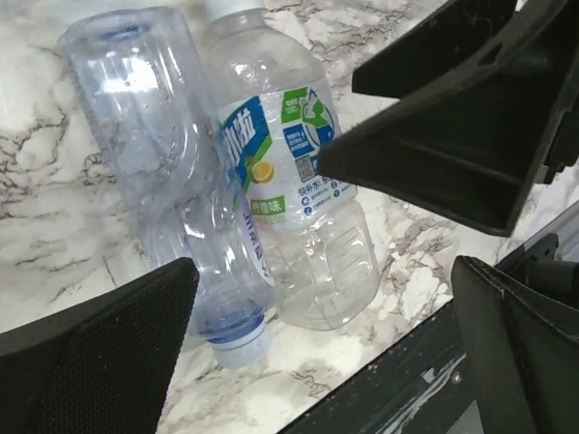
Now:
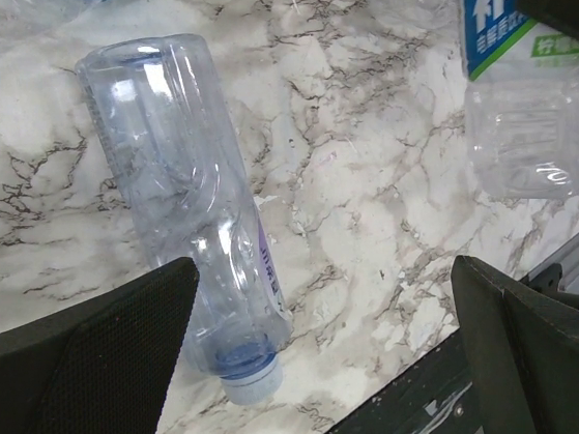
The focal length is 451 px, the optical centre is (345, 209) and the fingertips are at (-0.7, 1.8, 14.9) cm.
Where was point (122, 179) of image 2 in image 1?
[107, 154]
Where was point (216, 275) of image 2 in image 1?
[205, 247]
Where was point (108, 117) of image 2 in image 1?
[92, 92]
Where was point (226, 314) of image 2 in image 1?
[215, 284]
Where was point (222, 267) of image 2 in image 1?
[210, 239]
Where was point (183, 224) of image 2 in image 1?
[170, 197]
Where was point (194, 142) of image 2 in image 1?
[176, 116]
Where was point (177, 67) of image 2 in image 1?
[154, 42]
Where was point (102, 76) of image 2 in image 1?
[84, 51]
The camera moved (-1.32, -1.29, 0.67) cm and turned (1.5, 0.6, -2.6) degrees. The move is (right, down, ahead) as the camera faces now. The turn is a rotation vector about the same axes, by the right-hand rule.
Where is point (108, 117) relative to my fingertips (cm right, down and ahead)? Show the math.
Match in image 1: (92, 92)
Lens distortion: small
Corrected for the turn = (92, 92) rotated by (-1.5, -0.6, 2.6) degrees = (93, 92)
Disparity in y = 92 - 117 = -25 px
Pixels from centre = 92 - 209 = -117 px
Depth = (focal length * move down - pixels from centre * move ahead) / disparity = (451 * (-1.29) - (-117) * 0.67) / (-25) = (-581.79 - (-78.39)) / (-25) = -503.4 / (-25) = 20.1 cm
Right of the camera = (x - centre x) * depth / focal length = (108 - 345) * 20.1 / 451 = -10.6 cm
Down from the camera = (y - centre y) * depth / focal length = (117 - 209) * 20.1 / 451 = -4.1 cm
From the fingertips = (right, down, depth) - fingertips = (-10.6, -4.1, 20.1) - (-0.7, 1.8, 14.9) = (-9.9, -5.9, 5.2) cm
Is that point where the fingertips would close? no
